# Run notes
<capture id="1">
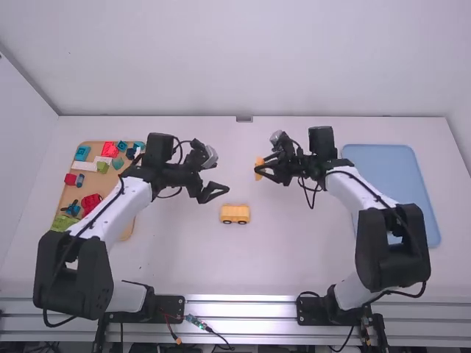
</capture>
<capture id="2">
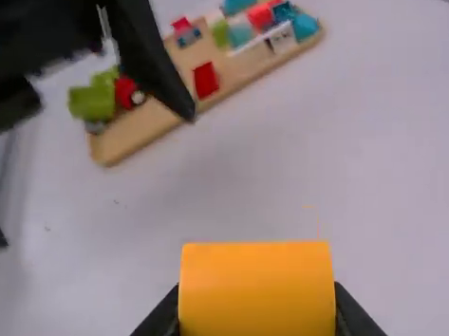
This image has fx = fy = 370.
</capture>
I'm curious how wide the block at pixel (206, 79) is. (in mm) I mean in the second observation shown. ~34mm
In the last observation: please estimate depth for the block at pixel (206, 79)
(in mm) ~511mm
